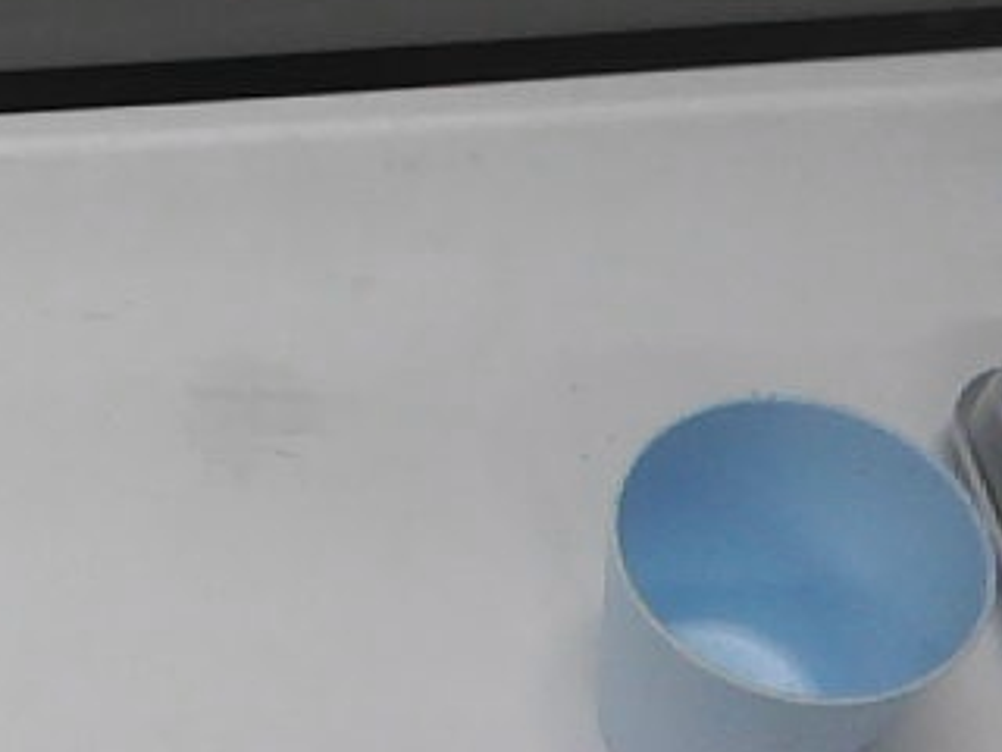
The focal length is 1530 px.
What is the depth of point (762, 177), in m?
0.480
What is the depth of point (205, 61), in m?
0.504
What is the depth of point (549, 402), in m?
0.436
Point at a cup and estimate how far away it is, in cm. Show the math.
Location: (800, 559)
Edge pixels: (604, 739), (913, 445)
Size in pixels = √((913 − 604)² + (739 − 445)²) = 427 px
Physical size ≈ 9.6 cm
Depth = focal length × physical size ÷ size in pixels = 1530 × 9.6 ÷ 427 = 34.4 cm
